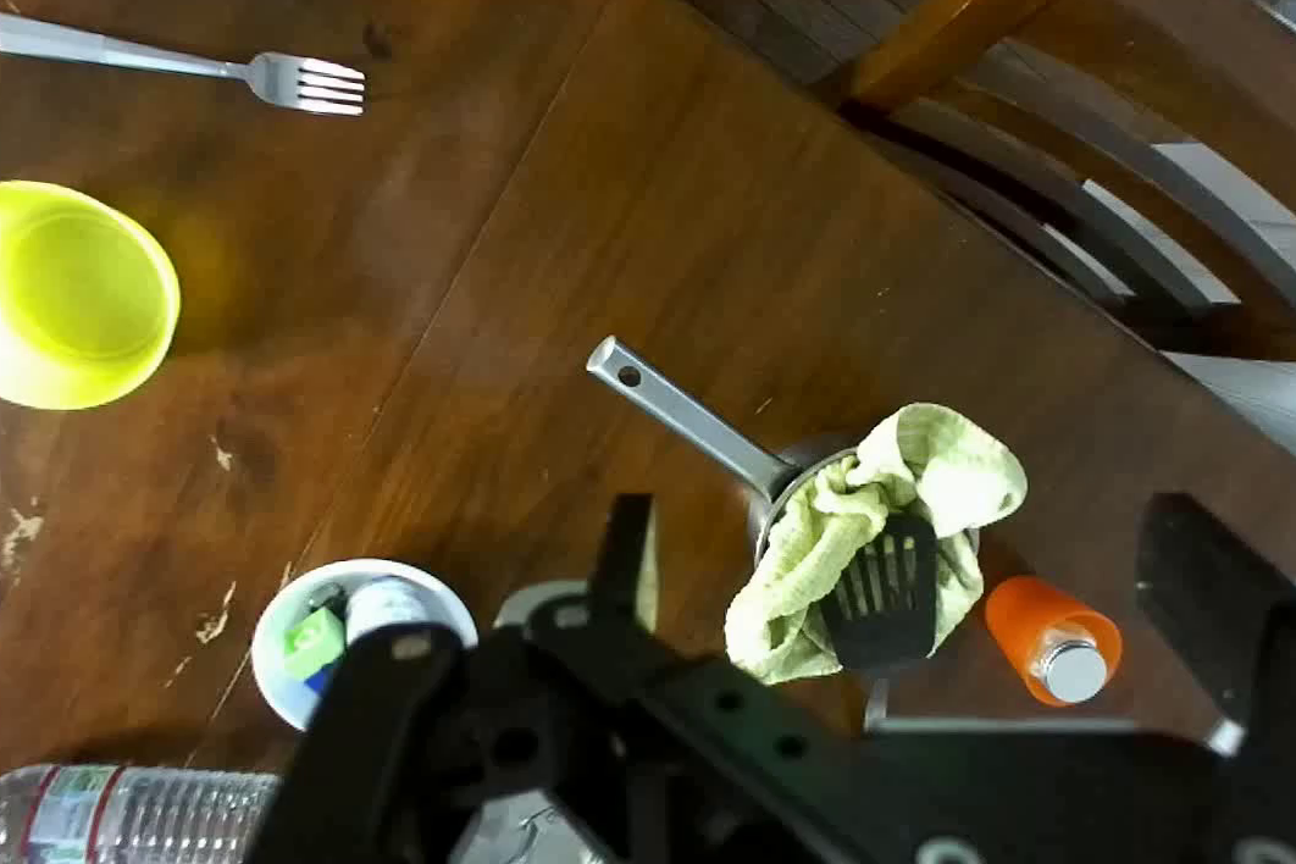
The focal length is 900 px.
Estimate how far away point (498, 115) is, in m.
0.538
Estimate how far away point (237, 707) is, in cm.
60.5
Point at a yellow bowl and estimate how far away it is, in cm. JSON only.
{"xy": [59, 273], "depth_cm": 50.9}
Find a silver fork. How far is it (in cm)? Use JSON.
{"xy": [309, 84], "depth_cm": 50.6}
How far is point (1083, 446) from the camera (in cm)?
68.6
